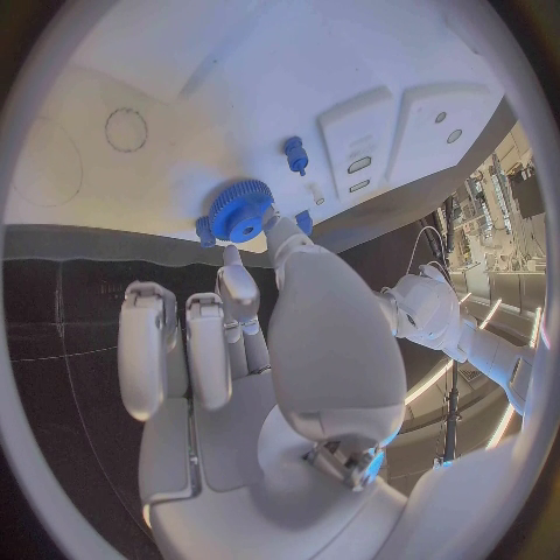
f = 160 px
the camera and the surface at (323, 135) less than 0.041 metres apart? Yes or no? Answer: no
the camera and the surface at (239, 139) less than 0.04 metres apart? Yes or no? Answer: no
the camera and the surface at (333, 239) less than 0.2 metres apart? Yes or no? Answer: no
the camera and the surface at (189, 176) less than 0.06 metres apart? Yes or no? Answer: no
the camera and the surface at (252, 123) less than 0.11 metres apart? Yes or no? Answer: yes
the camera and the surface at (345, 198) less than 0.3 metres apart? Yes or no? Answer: yes
